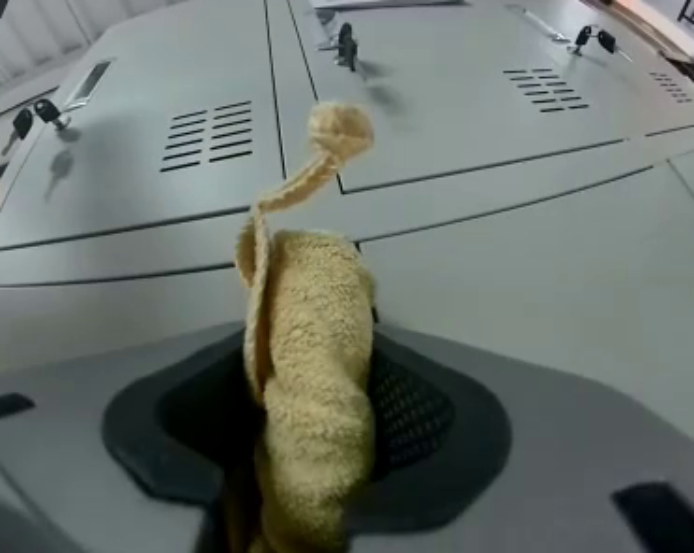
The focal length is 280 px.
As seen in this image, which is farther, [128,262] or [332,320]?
[128,262]

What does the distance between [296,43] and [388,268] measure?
9.34 inches

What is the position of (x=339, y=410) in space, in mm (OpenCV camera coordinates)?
(-2, 42, 89)

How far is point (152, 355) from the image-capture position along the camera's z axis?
2.99 inches

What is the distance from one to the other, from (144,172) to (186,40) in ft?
0.71

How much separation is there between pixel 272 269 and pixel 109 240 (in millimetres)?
121

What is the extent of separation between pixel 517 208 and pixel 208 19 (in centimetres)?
40.9

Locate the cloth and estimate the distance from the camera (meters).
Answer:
(307, 363), 0.093 meters

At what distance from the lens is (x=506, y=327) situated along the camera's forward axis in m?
0.13

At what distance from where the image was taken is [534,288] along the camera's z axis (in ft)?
0.44

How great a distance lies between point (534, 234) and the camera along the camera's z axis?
0.14 meters

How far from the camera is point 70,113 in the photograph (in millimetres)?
177

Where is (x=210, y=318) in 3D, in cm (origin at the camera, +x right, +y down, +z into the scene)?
(-6.3, 2.2, 12.7)

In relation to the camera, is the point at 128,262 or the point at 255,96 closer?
the point at 128,262

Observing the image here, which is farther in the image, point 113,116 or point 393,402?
point 113,116

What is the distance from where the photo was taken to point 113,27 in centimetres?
25.7

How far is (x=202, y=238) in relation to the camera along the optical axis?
0.457ft

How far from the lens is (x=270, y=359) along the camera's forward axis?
0.328 feet
